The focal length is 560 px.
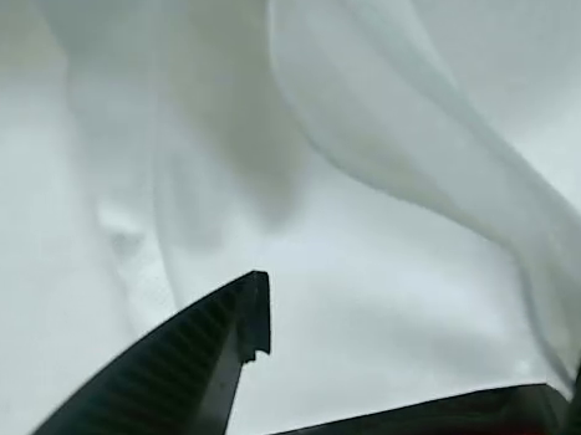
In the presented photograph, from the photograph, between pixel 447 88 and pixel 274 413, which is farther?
pixel 274 413

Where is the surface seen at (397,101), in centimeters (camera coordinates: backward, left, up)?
(-14.4, -2.8, 3.0)

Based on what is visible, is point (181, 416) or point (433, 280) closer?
point (181, 416)

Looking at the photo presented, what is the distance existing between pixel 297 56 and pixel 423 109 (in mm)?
35

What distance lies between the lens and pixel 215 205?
163 mm

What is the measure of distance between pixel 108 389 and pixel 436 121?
0.100 meters

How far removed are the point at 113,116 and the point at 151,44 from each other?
0.023 m

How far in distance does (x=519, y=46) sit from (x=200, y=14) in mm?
84

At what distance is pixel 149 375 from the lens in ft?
0.320

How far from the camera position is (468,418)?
173 millimetres

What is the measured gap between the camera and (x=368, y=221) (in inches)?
6.19

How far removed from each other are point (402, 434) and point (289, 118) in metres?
0.109

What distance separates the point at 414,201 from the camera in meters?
0.152

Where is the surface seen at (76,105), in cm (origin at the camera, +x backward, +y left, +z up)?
(-15.7, 5.9, 3.1)

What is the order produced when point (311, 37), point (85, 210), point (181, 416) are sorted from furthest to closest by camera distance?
point (85, 210) > point (311, 37) > point (181, 416)

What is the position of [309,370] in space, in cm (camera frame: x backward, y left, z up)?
(-17.9, -0.6, -4.9)

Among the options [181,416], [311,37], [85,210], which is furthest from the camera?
[85,210]

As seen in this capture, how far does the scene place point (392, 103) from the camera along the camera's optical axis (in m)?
0.144

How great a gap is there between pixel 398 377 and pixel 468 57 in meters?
0.096

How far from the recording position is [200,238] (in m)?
0.166

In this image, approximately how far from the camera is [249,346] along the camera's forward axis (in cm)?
12.4

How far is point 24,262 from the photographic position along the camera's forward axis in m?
0.179
